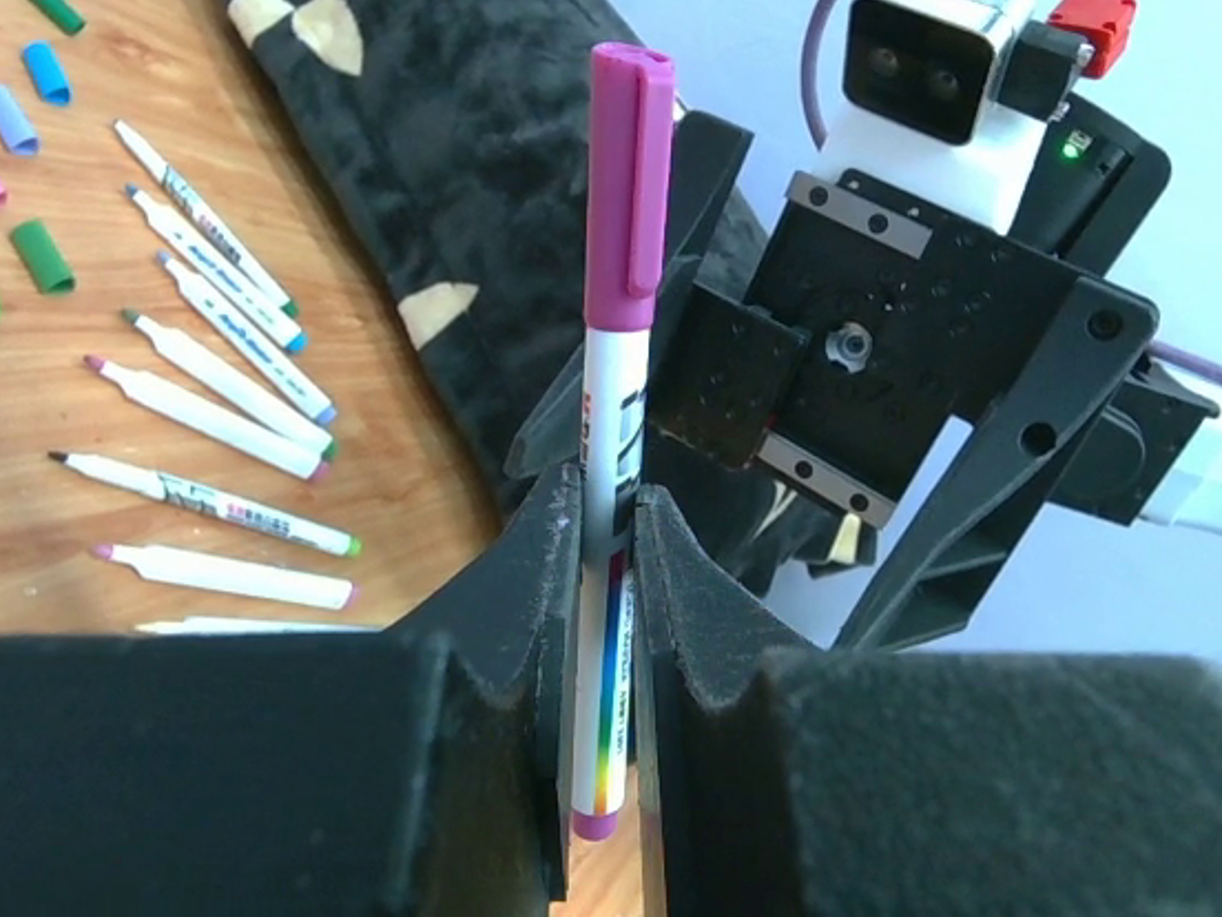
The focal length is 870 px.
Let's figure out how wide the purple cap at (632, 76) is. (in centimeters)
It's about 1.1 cm across.
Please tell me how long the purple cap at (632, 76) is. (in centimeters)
Best guess, 4.0 cm.
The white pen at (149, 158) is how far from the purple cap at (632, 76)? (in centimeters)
About 41.7 cm apart.
